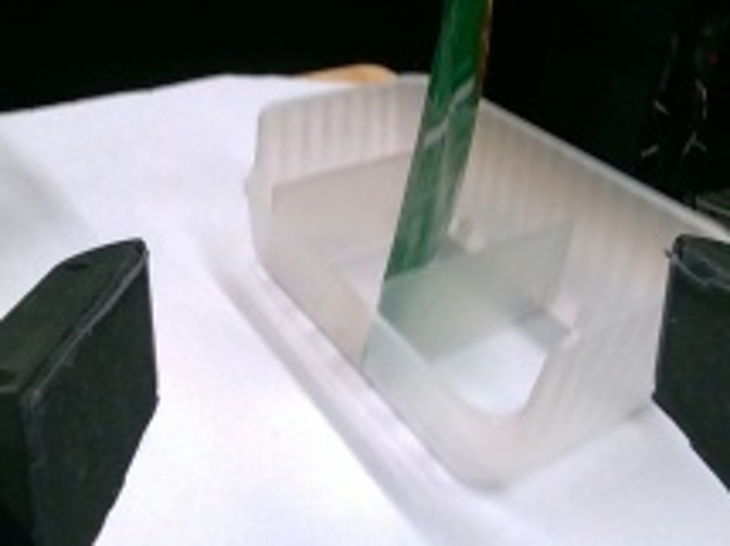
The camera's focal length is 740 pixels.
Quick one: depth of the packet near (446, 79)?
~11.9 inches
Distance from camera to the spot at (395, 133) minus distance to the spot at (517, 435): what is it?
~6.9 inches
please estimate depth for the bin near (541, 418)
~11.6 inches
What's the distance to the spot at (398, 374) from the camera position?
~13.1 inches
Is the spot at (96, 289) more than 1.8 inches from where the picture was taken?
yes
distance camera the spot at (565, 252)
~16.1 inches
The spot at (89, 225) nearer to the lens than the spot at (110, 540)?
no
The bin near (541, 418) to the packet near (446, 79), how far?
~5.6 inches
